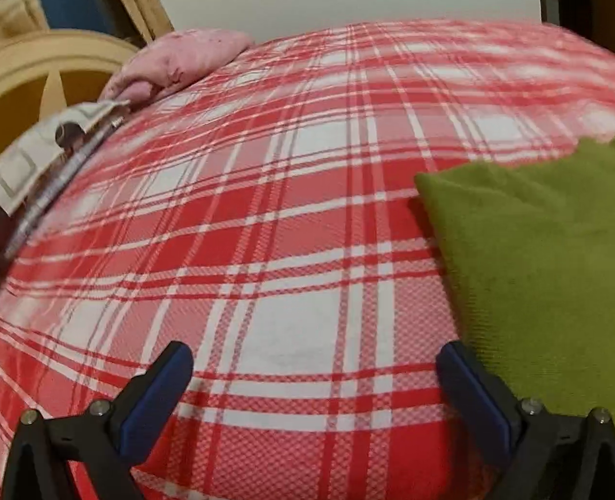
(1) I'm checking: the surface at (353, 82) further than 700 millimetres from the camera? (Y/N)
Solution: N
(2) Distance, the surface at (176, 42) to the surface at (356, 168) in mm?
Solution: Looks like 1004 millimetres.
(3) The surface at (120, 255) is how far from the camera in mm?
Solution: I'd say 217 millimetres.
(4) Checking: how far is the surface at (356, 168) from my camera right now in mm?
Solution: 201 millimetres, roughly.
(5) How far into the scene is the surface at (176, 42), counting from the camera in mm?
Solution: I'd estimate 767 millimetres.
(6) Which one's further back, the surface at (209, 78) or the surface at (314, 458)?
Solution: My answer is the surface at (209, 78).
(7) depth from camera for the surface at (518, 273)
Use mm.
Solution: 105 millimetres, roughly.
